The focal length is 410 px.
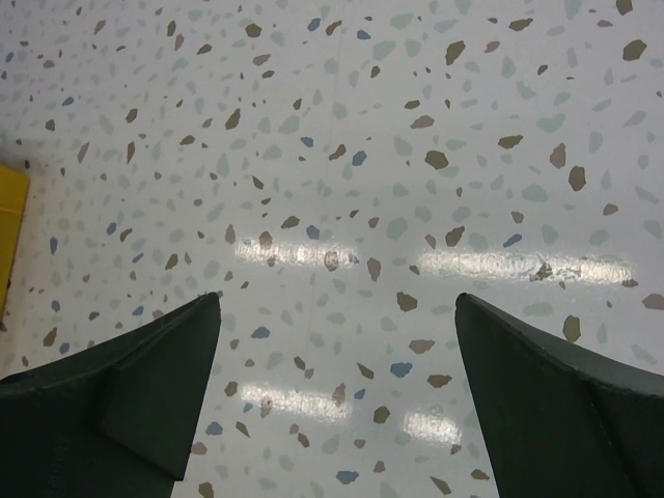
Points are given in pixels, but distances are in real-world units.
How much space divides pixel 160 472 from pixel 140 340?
3.4 cm

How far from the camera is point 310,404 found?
362 mm

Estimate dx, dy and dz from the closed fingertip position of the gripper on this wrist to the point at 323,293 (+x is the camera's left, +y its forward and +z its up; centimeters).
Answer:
(1.4, 22.3, -1.6)

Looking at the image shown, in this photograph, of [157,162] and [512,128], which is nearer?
[512,128]

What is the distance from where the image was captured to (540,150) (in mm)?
333

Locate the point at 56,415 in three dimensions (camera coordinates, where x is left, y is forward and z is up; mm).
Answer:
(46, 65, -26)

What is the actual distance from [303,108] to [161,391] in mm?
353

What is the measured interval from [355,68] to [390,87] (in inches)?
1.68

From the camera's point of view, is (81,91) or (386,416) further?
(81,91)

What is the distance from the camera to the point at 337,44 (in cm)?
40.3

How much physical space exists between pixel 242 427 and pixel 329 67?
1.168 ft

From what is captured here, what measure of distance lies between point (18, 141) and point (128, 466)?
24.03 inches

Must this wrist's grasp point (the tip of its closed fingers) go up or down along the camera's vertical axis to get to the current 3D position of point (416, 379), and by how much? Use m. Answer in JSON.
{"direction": "down", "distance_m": 0.085}

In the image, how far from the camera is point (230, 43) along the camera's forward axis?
443mm

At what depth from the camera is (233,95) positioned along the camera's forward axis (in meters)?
0.432

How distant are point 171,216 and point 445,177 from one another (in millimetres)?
285

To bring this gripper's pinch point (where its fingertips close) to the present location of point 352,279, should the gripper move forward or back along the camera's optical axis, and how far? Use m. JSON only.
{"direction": "forward", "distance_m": 0.216}

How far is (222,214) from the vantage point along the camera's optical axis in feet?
1.365

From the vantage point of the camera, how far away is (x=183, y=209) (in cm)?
43.2

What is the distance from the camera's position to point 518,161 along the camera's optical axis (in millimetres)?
337

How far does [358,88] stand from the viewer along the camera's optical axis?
39.0 centimetres

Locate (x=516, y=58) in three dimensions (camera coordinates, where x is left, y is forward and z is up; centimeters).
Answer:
(-15.2, 34.9, 17.0)

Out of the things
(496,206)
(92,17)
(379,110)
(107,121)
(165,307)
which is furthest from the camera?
(92,17)

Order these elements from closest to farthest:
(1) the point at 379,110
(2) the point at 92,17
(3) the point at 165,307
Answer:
(1) the point at 379,110 → (3) the point at 165,307 → (2) the point at 92,17

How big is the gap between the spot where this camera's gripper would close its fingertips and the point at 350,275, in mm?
218

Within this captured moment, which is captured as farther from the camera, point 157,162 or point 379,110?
point 157,162

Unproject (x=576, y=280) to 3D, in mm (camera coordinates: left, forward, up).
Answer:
(-182, 312, -19)
